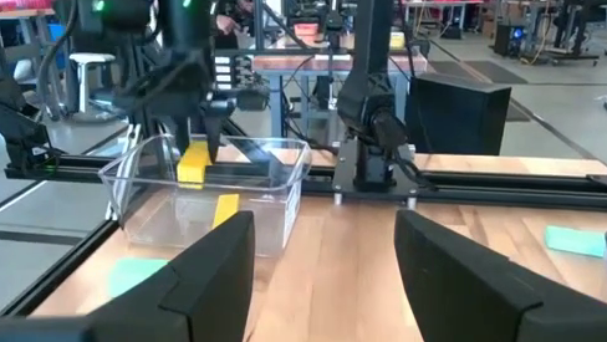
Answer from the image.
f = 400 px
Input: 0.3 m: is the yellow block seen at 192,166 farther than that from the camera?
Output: Yes
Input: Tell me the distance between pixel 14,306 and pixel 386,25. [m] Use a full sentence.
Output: Going straight from pixel 14,306 to pixel 386,25 covers 0.533 m.
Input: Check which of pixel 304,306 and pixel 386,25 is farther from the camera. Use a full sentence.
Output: Comparing pixel 386,25 and pixel 304,306, the more distant object is pixel 386,25.
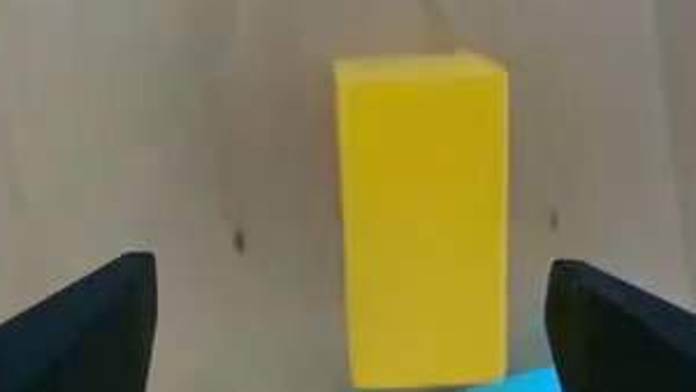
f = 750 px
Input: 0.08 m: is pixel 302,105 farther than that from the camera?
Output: Yes
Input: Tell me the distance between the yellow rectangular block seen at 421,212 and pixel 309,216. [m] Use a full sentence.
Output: Going straight from the yellow rectangular block seen at 421,212 to pixel 309,216 covers 0.040 m.
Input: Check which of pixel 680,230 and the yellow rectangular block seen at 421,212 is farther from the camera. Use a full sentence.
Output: Comparing the yellow rectangular block seen at 421,212 and pixel 680,230, the more distant object is pixel 680,230.
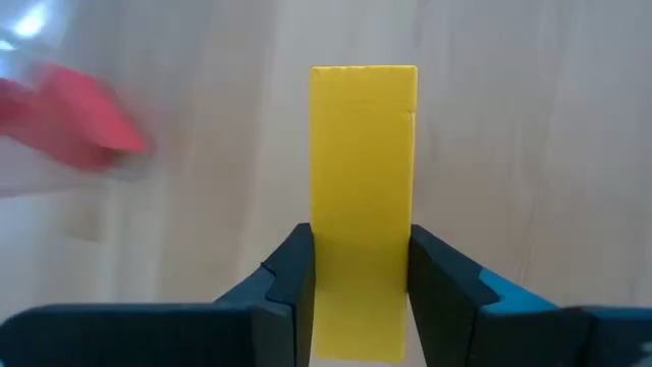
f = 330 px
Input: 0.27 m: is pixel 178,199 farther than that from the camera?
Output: No
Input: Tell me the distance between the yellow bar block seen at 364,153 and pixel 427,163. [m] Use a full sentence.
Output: Going straight from the yellow bar block seen at 364,153 to pixel 427,163 covers 0.087 m.
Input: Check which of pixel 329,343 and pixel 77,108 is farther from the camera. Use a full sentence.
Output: Comparing pixel 77,108 and pixel 329,343, the more distant object is pixel 77,108.
